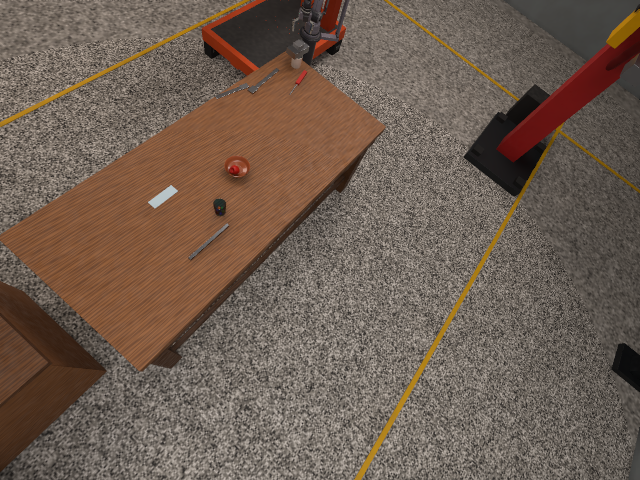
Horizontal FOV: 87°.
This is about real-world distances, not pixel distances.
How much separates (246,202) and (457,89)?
346.0 centimetres

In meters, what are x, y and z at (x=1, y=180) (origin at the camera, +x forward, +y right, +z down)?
(2.530, -2.384, -0.445)

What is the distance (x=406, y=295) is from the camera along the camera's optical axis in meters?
2.931

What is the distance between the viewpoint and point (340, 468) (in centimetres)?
231.5

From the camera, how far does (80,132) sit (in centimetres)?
282.1

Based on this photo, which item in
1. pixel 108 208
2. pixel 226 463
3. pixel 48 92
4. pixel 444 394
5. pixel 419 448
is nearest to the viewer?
pixel 108 208

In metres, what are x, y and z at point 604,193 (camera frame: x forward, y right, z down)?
(4.049, 3.407, -0.557)

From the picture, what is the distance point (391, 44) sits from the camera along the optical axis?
421.0 cm

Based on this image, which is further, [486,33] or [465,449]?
[486,33]

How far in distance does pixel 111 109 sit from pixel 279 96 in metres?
1.675

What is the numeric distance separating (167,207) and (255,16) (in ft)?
8.614

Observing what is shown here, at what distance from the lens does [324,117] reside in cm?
237.1

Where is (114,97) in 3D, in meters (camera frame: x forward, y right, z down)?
(3.023, -1.838, -1.274)

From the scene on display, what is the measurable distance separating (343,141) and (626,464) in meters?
3.507

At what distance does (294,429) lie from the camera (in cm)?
234.1

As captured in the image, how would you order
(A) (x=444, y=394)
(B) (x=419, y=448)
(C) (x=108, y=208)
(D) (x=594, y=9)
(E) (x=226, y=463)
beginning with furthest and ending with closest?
(D) (x=594, y=9) > (A) (x=444, y=394) > (B) (x=419, y=448) > (E) (x=226, y=463) > (C) (x=108, y=208)

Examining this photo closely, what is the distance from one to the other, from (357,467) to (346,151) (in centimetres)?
217.9

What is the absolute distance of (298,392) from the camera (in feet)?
7.998

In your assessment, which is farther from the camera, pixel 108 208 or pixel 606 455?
pixel 606 455

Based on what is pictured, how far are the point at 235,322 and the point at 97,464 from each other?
1.131 meters

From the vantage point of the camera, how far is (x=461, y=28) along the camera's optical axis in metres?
4.699

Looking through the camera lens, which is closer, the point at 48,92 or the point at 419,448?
the point at 419,448

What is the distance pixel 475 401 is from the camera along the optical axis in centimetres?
271.0
